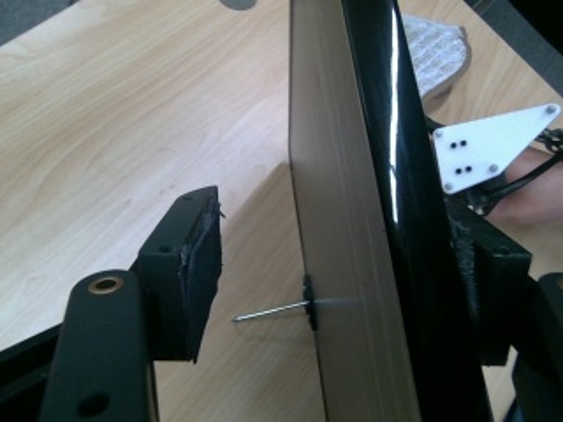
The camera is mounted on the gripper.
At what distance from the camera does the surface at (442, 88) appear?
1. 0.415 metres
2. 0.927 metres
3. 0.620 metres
1
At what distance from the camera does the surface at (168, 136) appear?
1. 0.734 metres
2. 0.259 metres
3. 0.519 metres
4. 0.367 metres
4
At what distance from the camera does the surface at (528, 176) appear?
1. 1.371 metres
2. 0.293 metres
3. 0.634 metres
2
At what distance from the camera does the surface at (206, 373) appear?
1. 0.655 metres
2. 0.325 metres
2
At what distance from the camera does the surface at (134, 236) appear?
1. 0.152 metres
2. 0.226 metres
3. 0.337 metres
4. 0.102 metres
3
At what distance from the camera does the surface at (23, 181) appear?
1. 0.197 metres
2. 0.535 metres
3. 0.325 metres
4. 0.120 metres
3
